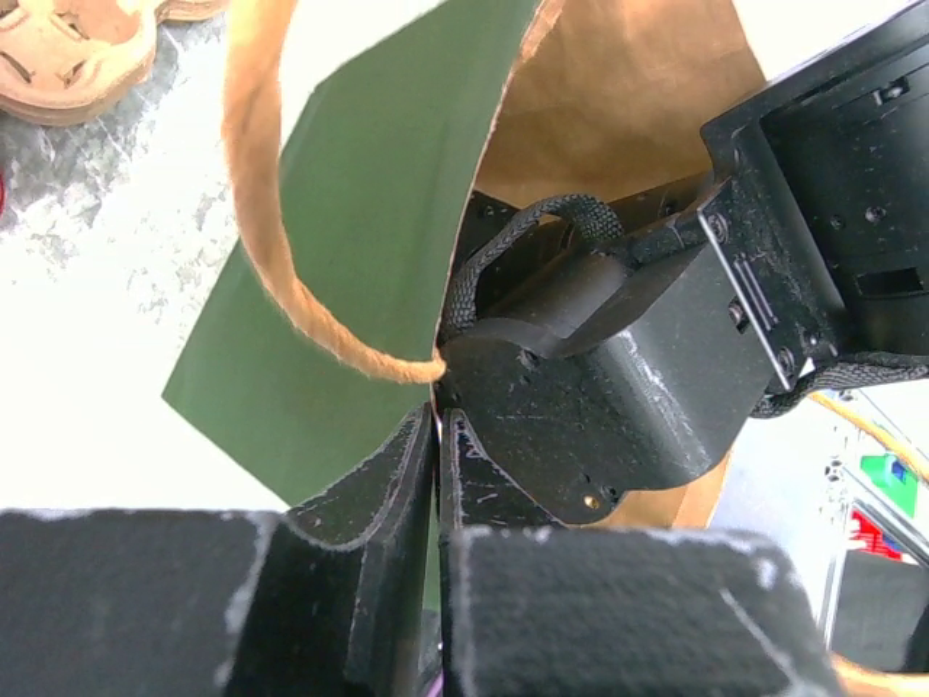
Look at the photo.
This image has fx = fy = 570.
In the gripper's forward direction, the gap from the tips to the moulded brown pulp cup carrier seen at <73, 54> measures 28.0 centimeters.
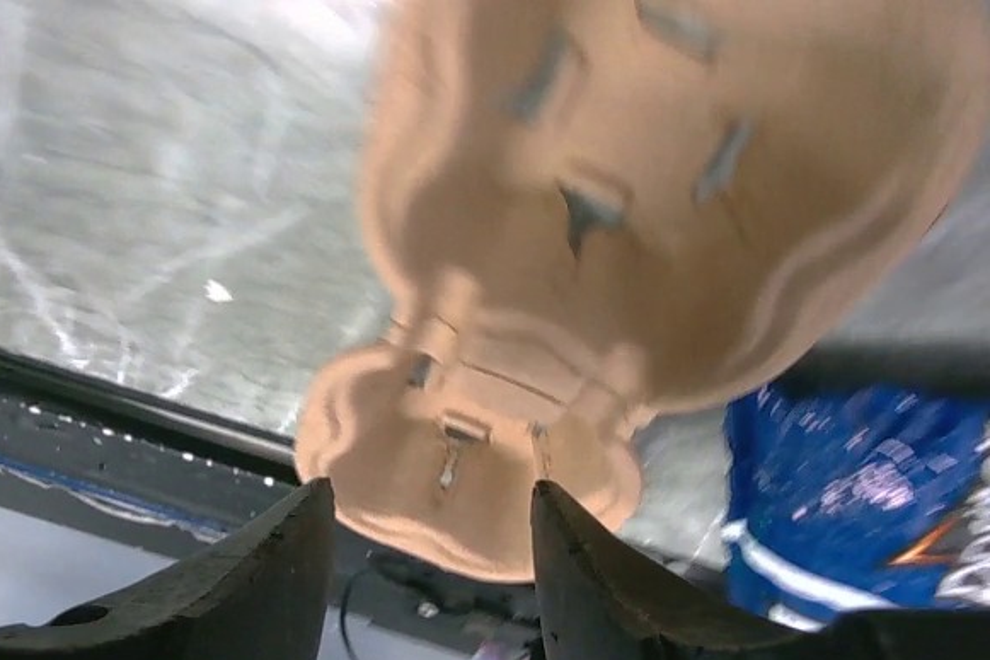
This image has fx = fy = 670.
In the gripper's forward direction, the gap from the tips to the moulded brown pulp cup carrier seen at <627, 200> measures 7.2 centimeters.
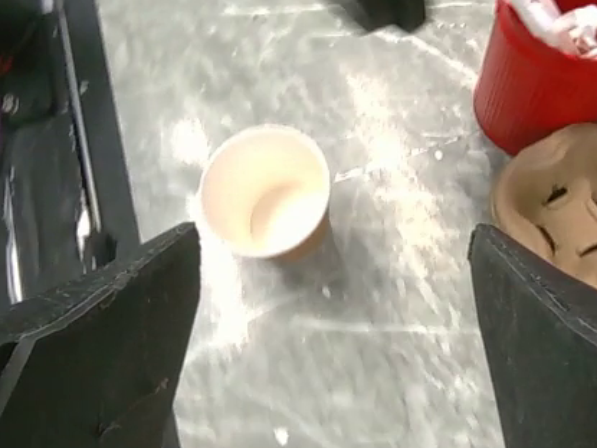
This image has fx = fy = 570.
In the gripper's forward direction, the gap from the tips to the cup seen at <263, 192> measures 19.9 centimeters.
